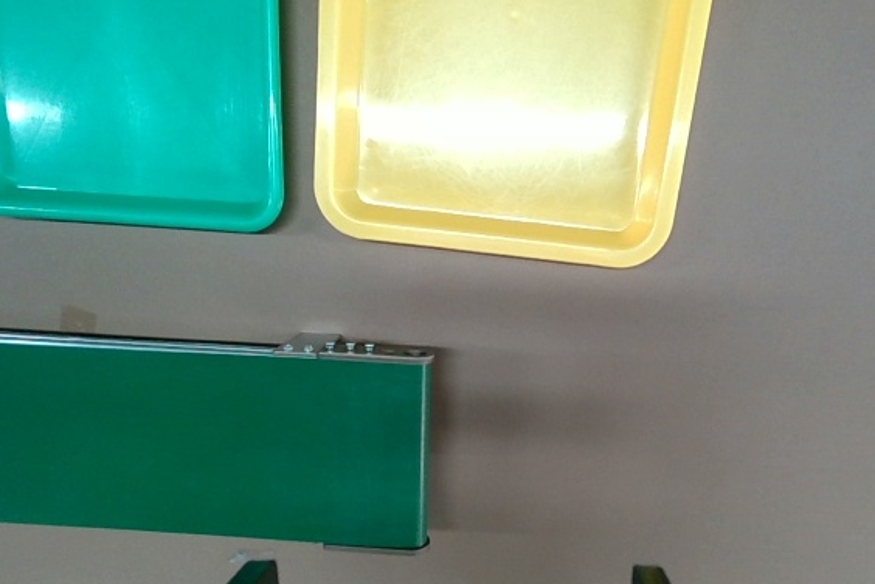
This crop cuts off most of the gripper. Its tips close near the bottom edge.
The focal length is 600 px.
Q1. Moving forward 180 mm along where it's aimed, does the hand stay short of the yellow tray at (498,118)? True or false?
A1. True.

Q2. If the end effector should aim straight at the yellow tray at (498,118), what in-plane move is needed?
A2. 12 mm to the right and 207 mm up.

